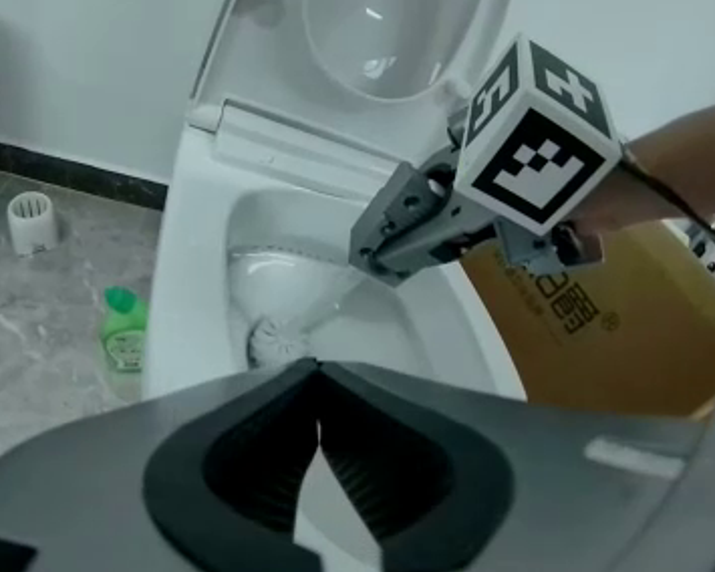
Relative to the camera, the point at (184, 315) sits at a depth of seventeen centimetres.
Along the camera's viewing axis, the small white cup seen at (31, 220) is forty centimetres out.
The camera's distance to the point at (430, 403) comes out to eight centimetres.
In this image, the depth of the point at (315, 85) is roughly thirty-two centimetres.
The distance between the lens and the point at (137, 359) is forty-four centimetres.
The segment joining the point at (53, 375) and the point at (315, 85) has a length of sixty-four centimetres.
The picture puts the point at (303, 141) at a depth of thirty-six centimetres.
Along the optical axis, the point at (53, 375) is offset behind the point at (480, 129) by twenty-three centimetres.
